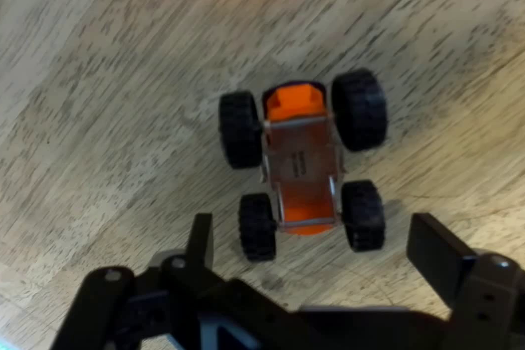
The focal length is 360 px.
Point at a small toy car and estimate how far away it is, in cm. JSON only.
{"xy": [297, 152], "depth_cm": 13.5}
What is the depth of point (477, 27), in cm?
13.6
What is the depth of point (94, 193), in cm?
19.3
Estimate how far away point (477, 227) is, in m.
0.177
